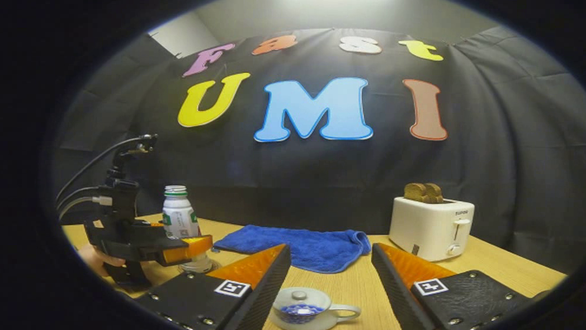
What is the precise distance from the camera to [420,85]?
1.724 feet

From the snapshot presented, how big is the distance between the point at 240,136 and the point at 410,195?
57.0 centimetres

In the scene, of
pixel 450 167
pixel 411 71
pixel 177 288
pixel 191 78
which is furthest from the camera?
pixel 191 78

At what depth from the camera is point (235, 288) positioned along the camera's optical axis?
0.07m

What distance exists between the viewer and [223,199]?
0.67 metres

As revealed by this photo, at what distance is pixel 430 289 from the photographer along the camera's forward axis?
52 millimetres

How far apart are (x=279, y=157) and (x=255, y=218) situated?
243 millimetres

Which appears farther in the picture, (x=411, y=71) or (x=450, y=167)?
(x=411, y=71)

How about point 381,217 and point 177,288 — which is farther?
point 381,217

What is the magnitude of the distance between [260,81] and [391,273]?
2.493 ft

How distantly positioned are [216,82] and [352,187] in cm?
73.7

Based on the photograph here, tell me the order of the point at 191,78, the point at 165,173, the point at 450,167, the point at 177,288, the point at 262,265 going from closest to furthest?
1. the point at 177,288
2. the point at 262,265
3. the point at 450,167
4. the point at 165,173
5. the point at 191,78

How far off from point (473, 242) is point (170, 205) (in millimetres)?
739

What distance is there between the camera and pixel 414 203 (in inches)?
14.00

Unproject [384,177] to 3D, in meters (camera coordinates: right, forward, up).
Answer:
(0.265, 0.521, -0.034)

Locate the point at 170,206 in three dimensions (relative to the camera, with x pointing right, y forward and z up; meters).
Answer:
(-0.185, 0.241, -0.060)

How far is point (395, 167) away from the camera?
0.52 metres

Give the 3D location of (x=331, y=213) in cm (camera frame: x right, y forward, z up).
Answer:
(11.3, 55.4, -16.4)

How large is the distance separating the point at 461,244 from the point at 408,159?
329 millimetres

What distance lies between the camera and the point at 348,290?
239 mm

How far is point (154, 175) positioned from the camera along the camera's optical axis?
67.8cm

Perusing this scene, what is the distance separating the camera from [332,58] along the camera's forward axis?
24.55 inches

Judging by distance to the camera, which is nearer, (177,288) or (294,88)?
(177,288)
